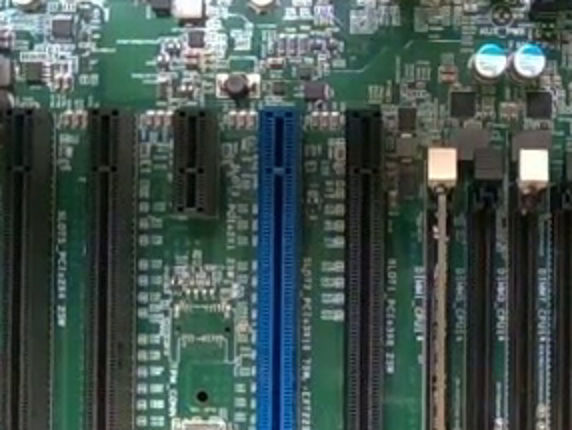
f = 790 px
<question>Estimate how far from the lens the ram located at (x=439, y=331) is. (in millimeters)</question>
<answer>The camera is 188 mm from the ram located at (x=439, y=331).</answer>
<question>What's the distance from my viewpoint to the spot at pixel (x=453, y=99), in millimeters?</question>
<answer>About 191 mm from the camera.</answer>
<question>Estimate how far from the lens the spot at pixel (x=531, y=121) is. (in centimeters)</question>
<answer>18.9 cm or so.</answer>
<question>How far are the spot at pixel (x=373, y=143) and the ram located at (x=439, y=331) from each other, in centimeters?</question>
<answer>approx 4.8 cm</answer>
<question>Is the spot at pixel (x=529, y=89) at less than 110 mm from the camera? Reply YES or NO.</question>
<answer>NO</answer>
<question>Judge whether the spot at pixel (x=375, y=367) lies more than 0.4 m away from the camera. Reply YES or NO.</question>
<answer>NO</answer>
